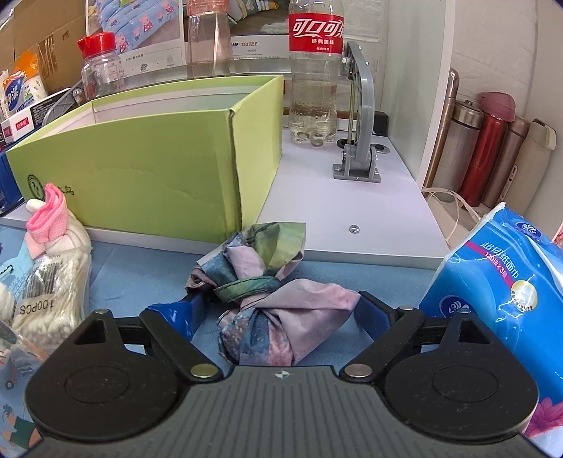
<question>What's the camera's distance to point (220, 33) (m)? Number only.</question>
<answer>0.232</answer>
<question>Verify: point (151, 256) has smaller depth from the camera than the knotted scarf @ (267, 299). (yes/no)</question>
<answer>no</answer>
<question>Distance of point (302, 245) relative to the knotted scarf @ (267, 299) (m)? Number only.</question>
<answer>0.035</answer>
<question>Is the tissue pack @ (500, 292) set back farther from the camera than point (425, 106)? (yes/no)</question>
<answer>no</answer>
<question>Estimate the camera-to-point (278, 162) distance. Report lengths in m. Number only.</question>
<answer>0.257</answer>
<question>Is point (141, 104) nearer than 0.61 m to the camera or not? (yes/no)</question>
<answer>yes</answer>
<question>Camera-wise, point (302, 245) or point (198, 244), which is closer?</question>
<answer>point (302, 245)</answer>
